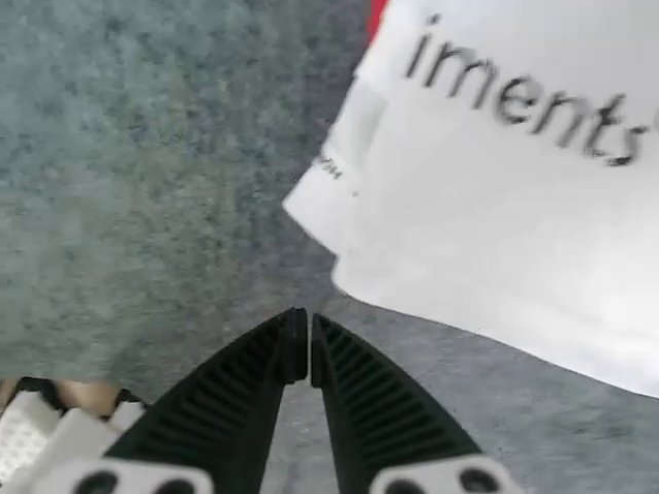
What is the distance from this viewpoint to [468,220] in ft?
0.45

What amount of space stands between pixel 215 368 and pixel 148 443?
0.03 m

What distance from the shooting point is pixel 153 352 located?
0.25 meters

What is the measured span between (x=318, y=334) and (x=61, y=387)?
21.0 centimetres

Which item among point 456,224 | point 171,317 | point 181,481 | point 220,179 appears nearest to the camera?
point 181,481

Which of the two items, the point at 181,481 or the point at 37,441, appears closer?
the point at 181,481

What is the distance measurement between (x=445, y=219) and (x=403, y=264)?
19 mm

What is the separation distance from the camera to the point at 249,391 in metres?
0.10

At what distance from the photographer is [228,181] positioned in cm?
20.2

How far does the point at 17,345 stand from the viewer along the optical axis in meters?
0.25

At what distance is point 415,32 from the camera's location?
131mm

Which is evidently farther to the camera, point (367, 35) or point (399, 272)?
point (367, 35)

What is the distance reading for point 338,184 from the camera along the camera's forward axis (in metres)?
0.15

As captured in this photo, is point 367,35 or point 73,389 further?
point 73,389

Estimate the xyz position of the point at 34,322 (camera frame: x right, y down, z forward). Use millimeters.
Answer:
(-150, 39, 242)

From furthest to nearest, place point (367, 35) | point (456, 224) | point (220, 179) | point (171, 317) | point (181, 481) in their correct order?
point (171, 317), point (220, 179), point (367, 35), point (456, 224), point (181, 481)

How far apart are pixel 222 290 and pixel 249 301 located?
0.01 metres

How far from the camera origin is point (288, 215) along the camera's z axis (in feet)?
0.68

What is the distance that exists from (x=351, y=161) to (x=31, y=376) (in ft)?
0.74

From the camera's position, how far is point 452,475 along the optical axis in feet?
0.24

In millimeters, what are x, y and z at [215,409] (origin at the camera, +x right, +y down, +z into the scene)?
(-23, 33, 94)

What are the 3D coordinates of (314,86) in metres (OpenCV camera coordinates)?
(-0.006, -0.063, 0.183)

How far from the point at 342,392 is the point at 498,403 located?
177mm
